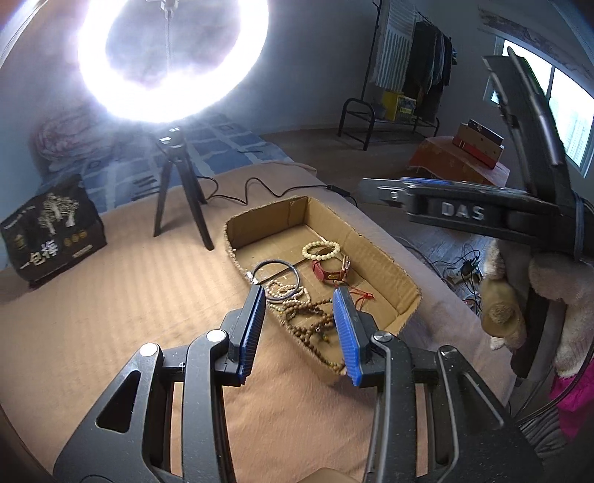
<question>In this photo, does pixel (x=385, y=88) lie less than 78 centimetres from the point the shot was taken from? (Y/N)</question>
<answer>N.</answer>
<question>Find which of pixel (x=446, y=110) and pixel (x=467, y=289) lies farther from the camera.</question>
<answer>pixel (x=446, y=110)</answer>
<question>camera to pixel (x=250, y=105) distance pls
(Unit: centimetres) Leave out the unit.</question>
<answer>149.6</answer>
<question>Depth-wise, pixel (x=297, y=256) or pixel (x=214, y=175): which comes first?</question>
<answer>pixel (x=297, y=256)</answer>
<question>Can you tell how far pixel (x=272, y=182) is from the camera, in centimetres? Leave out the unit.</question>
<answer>54.1</answer>
